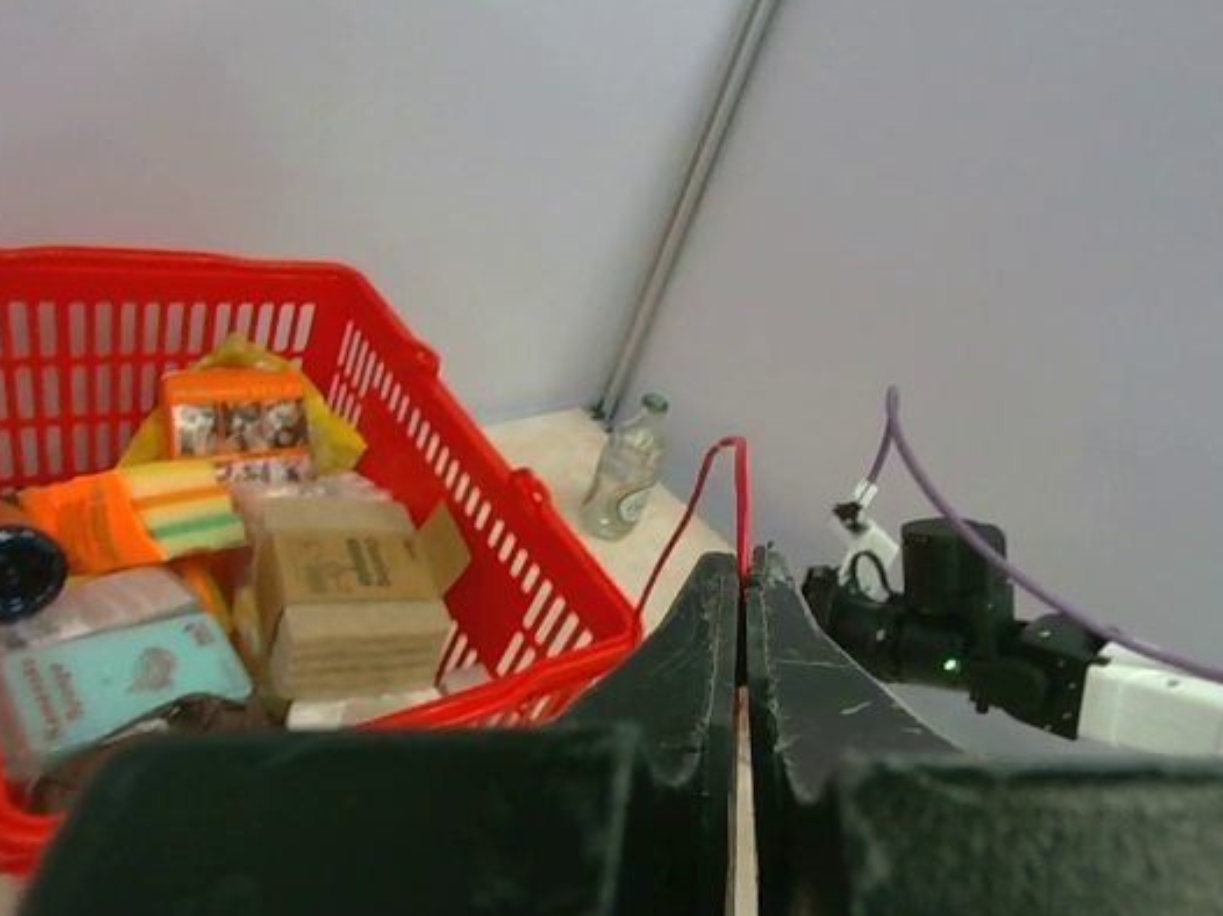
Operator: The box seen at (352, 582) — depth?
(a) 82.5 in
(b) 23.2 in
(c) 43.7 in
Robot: b
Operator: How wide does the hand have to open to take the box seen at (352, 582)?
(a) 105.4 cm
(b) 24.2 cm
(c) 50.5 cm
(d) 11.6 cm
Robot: d
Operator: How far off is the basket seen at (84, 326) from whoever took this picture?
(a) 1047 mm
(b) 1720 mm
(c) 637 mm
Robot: c
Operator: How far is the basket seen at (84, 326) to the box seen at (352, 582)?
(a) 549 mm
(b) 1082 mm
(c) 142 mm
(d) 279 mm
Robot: d
